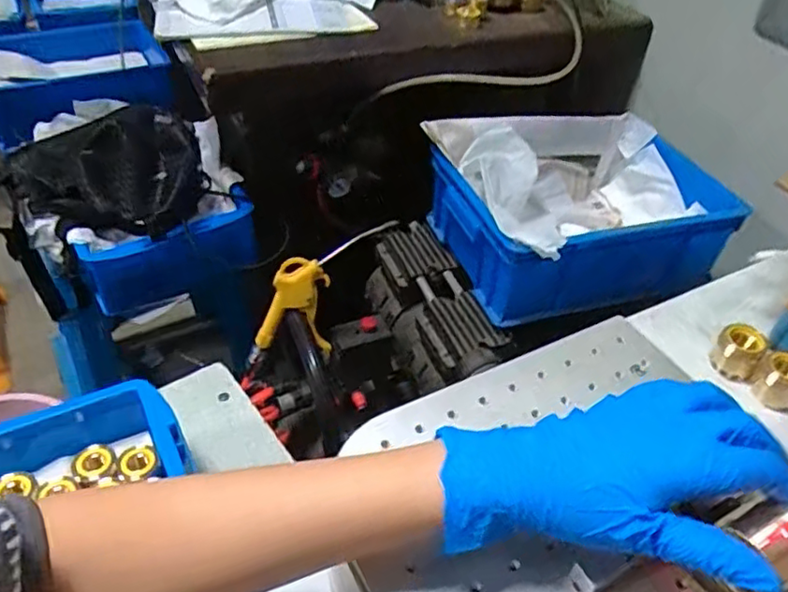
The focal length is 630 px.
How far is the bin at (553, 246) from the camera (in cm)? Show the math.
Edges: (431, 213), (751, 213)
True size ≈ 42.9 cm
Apparent size = 751 - 431 = 320 px
Distance = focal length * true size / apparent size = 630 * 42.9 / 320 = 84.5 cm
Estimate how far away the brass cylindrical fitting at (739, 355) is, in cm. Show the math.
Edges: (753, 326), (722, 375)
True size ≈ 4.2 cm
Apparent size = sqrt((753 - 722)^2 + (375 - 326)^2) = 58 px
Distance = focal length * true size / apparent size = 630 * 4.2 / 58 = 45.6 cm
